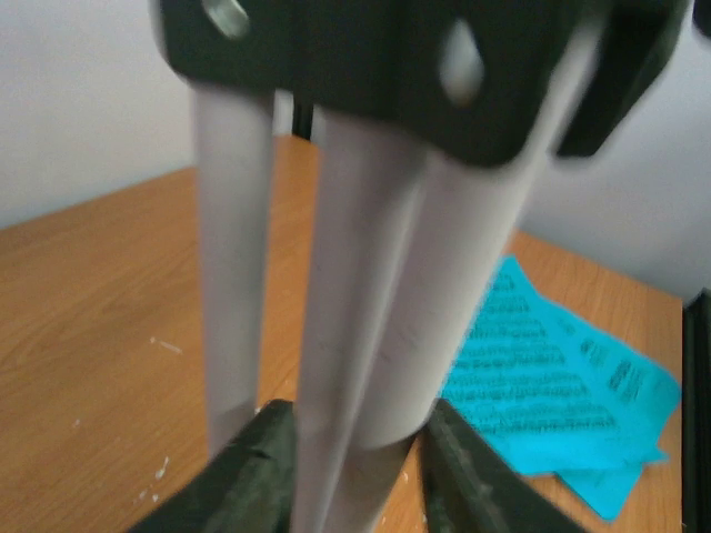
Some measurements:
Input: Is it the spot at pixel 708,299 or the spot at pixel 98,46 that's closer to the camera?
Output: the spot at pixel 98,46
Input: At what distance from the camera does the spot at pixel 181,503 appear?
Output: approx. 2.2 inches
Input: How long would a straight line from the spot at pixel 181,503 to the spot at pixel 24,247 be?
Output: approx. 20.8 inches
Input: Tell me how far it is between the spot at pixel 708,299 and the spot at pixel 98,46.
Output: approx. 33.3 inches
